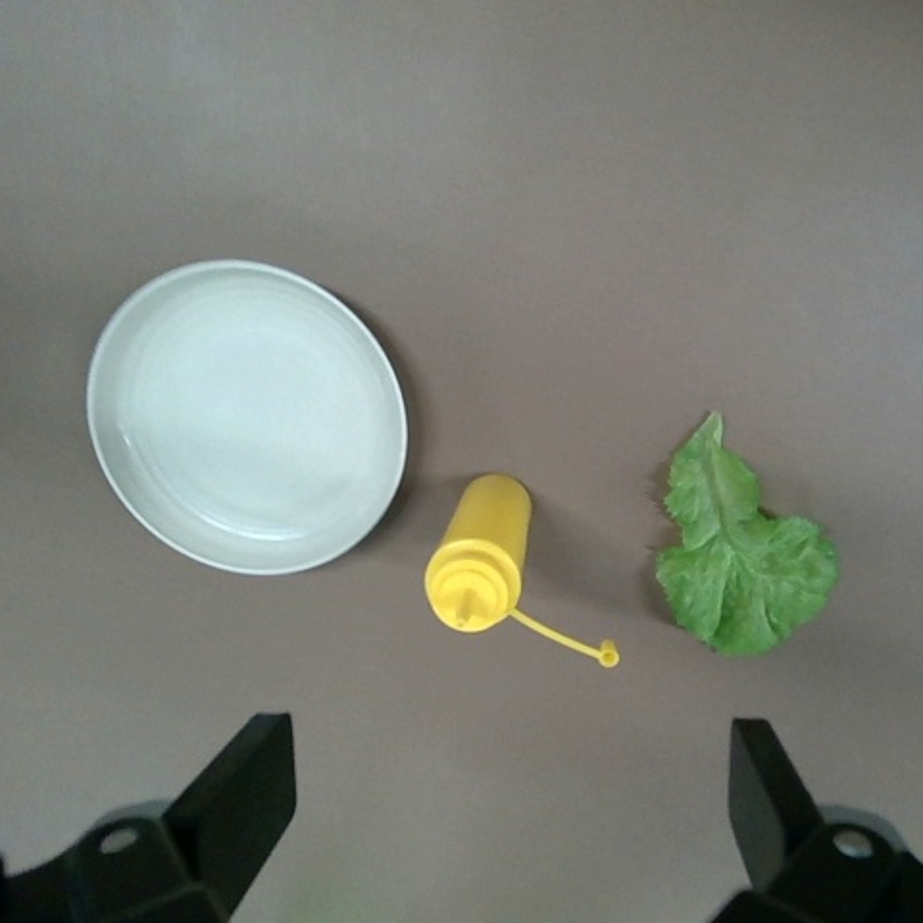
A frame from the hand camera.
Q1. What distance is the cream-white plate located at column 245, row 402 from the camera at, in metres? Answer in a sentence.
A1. The distance from the camera to the cream-white plate located at column 245, row 402 is 0.481 metres.

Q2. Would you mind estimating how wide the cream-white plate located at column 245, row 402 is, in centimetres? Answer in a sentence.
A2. Side to side, the width of the cream-white plate located at column 245, row 402 is about 20.0 centimetres.

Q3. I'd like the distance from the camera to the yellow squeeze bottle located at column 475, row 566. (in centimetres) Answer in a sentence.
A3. The range from the camera to the yellow squeeze bottle located at column 475, row 566 is 35.7 centimetres.

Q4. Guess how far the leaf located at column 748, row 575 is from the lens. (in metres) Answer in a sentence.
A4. The leaf located at column 748, row 575 lies at roughly 0.496 metres from the camera.

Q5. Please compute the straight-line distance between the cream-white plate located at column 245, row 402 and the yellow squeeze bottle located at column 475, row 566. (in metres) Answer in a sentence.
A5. The Euclidean distance from the cream-white plate located at column 245, row 402 to the yellow squeeze bottle located at column 475, row 566 measures 0.225 metres.

